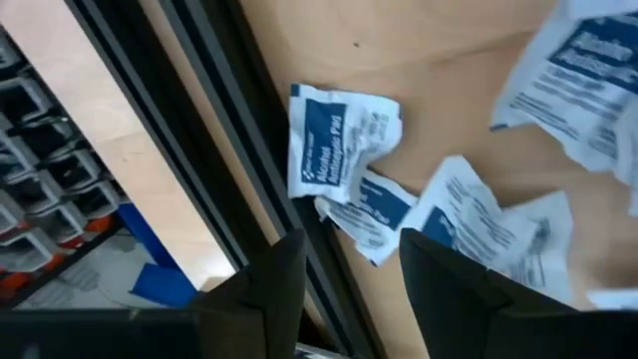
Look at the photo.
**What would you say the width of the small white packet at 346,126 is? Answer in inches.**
1.6 in

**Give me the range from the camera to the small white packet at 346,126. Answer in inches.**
5.1 in

